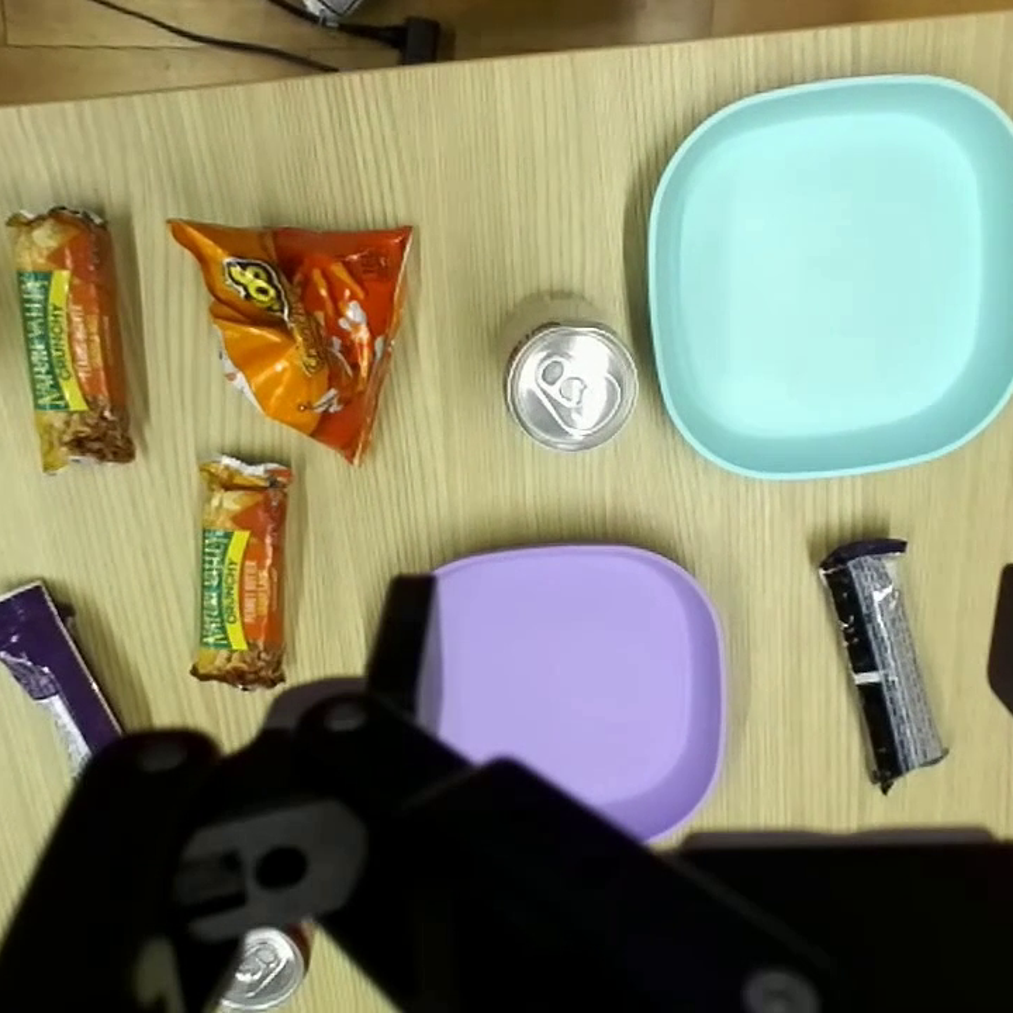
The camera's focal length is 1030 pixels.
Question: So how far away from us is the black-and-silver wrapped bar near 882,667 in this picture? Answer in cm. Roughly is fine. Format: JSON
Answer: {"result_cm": 57}

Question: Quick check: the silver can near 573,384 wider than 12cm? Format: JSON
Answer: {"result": false}

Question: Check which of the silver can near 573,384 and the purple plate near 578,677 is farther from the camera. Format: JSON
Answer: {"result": "purple plate"}

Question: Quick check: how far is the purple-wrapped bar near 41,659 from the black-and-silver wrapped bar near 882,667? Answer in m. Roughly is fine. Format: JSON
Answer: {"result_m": 0.45}

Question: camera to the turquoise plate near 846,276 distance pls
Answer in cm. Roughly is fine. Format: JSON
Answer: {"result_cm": 52}

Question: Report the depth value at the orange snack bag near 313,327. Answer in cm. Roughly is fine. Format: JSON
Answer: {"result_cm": 46}

